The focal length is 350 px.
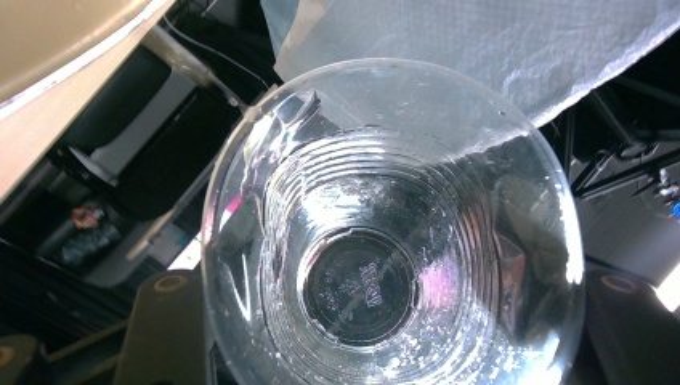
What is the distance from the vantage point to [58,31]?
0.871 ft

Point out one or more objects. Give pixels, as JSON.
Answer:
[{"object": "cup", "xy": [385, 241]}]

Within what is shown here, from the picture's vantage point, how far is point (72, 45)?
28.8 cm

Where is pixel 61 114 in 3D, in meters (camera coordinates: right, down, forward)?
(-0.272, -0.076, 0.338)

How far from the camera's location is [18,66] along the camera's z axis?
0.834 ft

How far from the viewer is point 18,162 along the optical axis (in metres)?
0.331

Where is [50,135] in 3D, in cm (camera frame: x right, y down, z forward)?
(-28.9, -5.7, 34.6)

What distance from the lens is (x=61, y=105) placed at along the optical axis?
328mm

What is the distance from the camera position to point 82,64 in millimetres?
316

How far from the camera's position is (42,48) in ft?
0.863

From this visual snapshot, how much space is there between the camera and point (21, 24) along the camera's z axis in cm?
23.4
